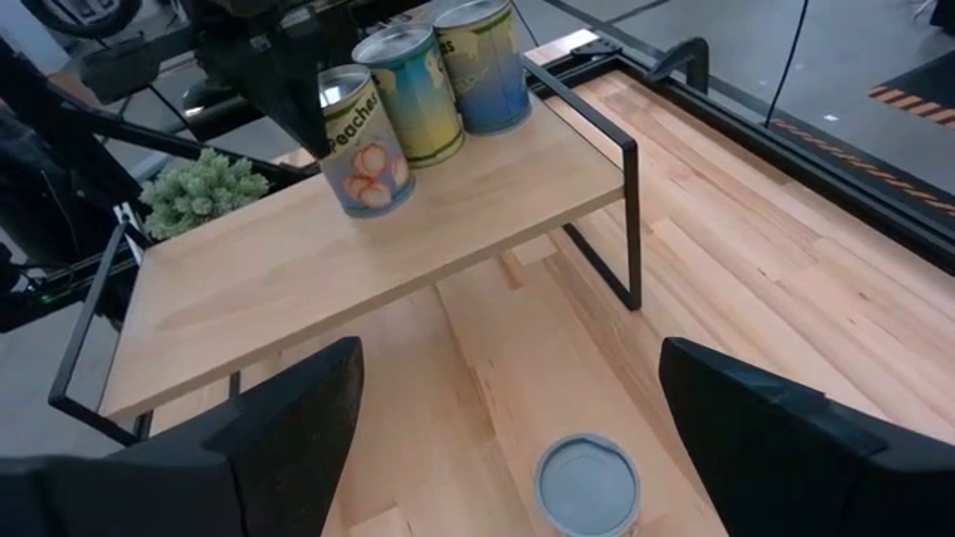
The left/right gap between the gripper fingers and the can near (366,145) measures 9.1cm left.
